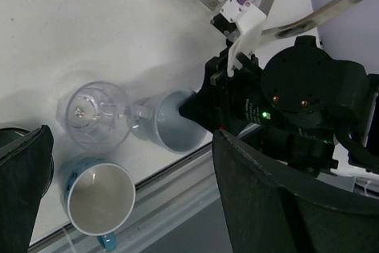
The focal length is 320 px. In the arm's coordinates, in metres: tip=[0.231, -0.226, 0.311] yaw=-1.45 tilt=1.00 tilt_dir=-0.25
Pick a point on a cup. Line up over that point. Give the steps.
Cup: pixel (173, 123)
Where the gripper would land: (27, 113)
Gap right in the image ≈ 0.189 m
Gap up in the image ≈ -0.014 m
Image right, in the arm's axes = (cos(yaw), sin(yaw)) = (cos(-1.45), sin(-1.45)) = (0.121, -0.993)
Image up, in the arm's axes = (-sin(yaw), cos(yaw)) = (0.993, 0.121)
Move = gap right × image right + gap up × image up = 0.189 × (0.121, -0.993) + (-0.014) × (0.993, 0.121) = (0.009, -0.189) m
Goal = tip + move = (0.231, -0.226) + (0.009, -0.189) = (0.240, -0.415) m
Length of the move = √(0.009² + (-0.189)²) = 0.189 m
Lined up before moving (within 0.02 m)? 0.189 ≥ 0.02, so no
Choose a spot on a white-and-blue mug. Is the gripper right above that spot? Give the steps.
White-and-blue mug: pixel (101, 197)
Where the gripper would land: (27, 113)
Gap right in the image ≈ 0.080 m
Gap up in the image ≈ -0.104 m
Image right, in the arm's axes = (cos(yaw), sin(yaw)) = (cos(-1.45), sin(-1.45)) = (0.121, -0.993)
Image up, in the arm's axes = (-sin(yaw), cos(yaw)) = (0.993, 0.121)
Move = gap right × image right + gap up × image up = 0.080 × (0.121, -0.993) + (-0.104) × (0.993, 0.121) = (-0.094, -0.092) m
Goal = tip + move = (0.231, -0.226) + (-0.094, -0.092) = (0.137, -0.318) m
Length of the move = √((-0.094)² + (-0.092)²) = 0.132 m
Lined up (within 0.02 m)? 0.132 ≥ 0.02, so no
